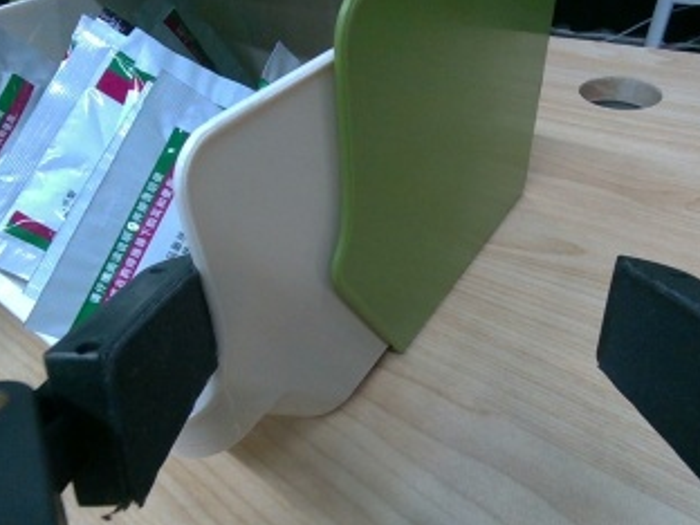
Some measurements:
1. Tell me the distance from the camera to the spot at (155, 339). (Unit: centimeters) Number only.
6.7
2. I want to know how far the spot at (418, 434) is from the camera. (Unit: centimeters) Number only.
16.0
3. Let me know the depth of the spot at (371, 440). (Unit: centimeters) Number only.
16.0
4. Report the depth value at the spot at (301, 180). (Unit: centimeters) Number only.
9.1
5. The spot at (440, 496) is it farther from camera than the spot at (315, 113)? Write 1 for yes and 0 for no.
1
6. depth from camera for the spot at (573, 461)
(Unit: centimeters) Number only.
14.8
